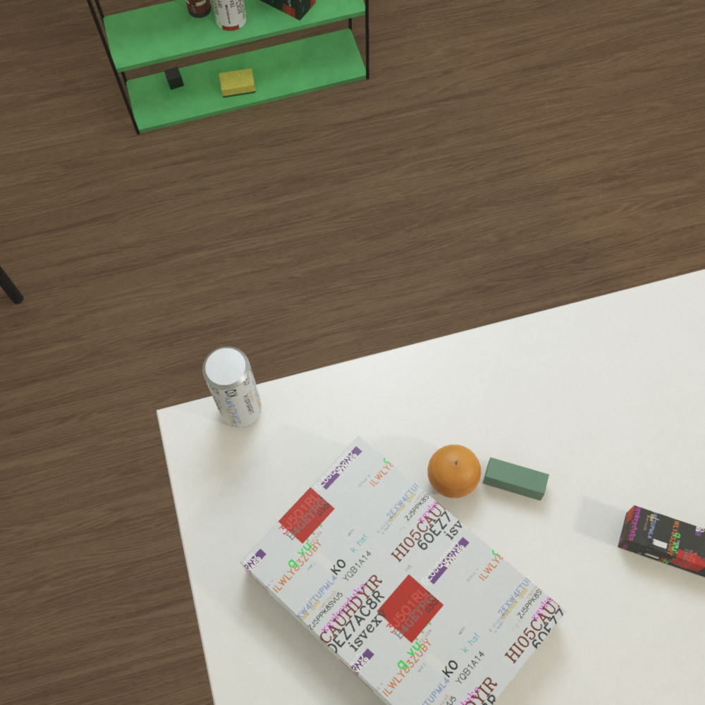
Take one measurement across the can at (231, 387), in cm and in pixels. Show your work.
True size ≈ 5.2 cm
Opposite edges: (212, 396), (253, 378)
Apparent size = √((253 - 212)² + (396 - 378)²) = 45 px
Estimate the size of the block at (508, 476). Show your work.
True size ≈ 7.1 cm
Opposite edges: (485, 470), (545, 487)
Apparent size = √((545 - 485)² + (487 - 470)²) = 62 px
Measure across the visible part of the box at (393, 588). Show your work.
True size ≈ 29.9 cm
Opposite edges: (294, 504), (507, 684)
Apparent size = √((507 - 294)² + (684 - 504)²) = 279 px
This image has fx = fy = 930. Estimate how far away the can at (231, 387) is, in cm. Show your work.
Distance = focal length × true size / apparent size = 930 × 5.2 / 45 = 107.5 cm
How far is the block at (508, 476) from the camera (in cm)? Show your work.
Distance = focal length × true size / apparent size = 930 × 7.1 / 62 = 106.5 cm
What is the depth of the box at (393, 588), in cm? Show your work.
Distance = focal length × true size / apparent size = 930 × 29.9 / 279 = 99.7 cm
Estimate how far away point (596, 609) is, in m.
1.060
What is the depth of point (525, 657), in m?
0.989
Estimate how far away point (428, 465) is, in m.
1.098
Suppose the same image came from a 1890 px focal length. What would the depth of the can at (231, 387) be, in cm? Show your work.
Distance = focal length × true size / apparent size = 1890 × 5.2 / 45 = 218.4 cm
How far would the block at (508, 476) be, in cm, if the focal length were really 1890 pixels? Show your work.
Distance = focal length × true size / apparent size = 1890 × 7.1 / 62 = 216.4 cm
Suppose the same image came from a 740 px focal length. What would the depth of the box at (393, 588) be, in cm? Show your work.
Distance = focal length × true size / apparent size = 740 × 29.9 / 279 = 79.3 cm
